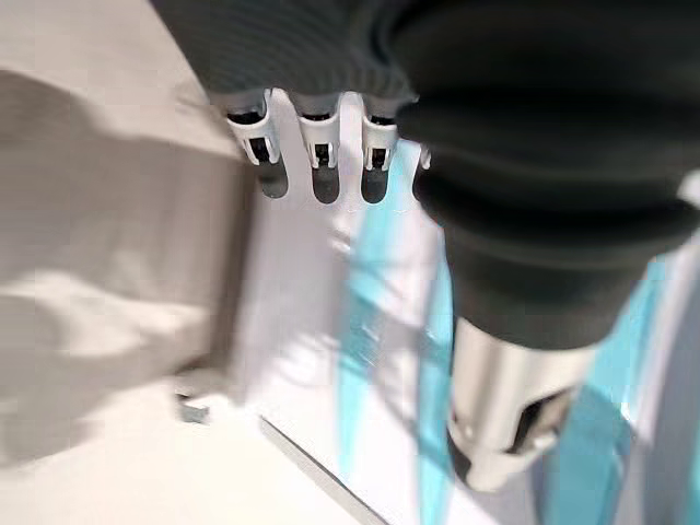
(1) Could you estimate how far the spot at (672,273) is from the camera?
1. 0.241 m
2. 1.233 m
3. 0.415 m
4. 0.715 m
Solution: 1. 0.241 m
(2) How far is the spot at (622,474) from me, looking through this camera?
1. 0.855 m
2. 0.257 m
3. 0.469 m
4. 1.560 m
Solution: 2. 0.257 m
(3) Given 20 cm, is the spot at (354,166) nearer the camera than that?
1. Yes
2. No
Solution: 2. No
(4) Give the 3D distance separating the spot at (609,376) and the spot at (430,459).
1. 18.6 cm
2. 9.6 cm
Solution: 1. 18.6 cm
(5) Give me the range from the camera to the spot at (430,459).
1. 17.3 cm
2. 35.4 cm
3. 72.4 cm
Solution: 2. 35.4 cm
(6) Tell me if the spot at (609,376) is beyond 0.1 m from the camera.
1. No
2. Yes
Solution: 2. Yes
